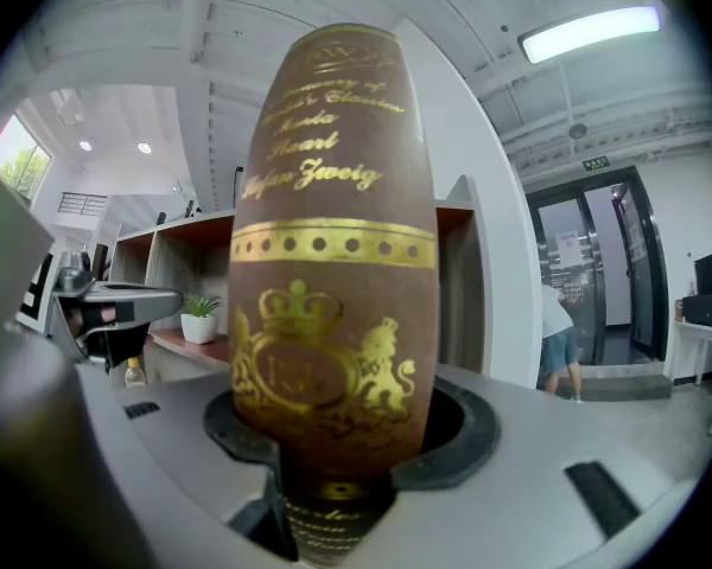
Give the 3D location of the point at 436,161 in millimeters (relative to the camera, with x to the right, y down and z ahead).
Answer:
(197, -296, 359)

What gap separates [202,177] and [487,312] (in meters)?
3.237

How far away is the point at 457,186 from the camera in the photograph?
220mm

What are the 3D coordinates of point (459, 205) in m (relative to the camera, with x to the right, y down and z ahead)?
(0.127, -0.094, 0.189)

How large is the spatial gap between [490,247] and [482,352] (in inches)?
7.81

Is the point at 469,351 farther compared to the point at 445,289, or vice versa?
the point at 445,289

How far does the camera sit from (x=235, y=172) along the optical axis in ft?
5.128

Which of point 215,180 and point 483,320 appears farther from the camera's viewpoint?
point 215,180

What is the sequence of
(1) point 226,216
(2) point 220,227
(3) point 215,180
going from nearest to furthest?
1. (1) point 226,216
2. (2) point 220,227
3. (3) point 215,180

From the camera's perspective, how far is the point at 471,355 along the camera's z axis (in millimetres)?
195

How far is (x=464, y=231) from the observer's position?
0.216 meters

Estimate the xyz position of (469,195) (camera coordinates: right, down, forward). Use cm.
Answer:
(14.8, -11.4, 19.4)

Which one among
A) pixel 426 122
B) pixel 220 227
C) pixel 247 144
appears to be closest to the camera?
pixel 220 227

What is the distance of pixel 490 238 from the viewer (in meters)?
0.271

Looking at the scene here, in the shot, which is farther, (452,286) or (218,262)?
(218,262)

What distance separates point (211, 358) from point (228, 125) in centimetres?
232.8

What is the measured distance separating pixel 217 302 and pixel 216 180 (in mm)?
3065

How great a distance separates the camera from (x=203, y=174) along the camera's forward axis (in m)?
1.766

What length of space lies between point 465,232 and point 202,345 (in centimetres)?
43.5

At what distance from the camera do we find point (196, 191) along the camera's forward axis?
2.014 metres

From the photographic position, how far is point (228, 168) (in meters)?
1.859

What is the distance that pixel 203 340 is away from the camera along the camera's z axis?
0.242 meters

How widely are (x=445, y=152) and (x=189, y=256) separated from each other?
0.656 metres
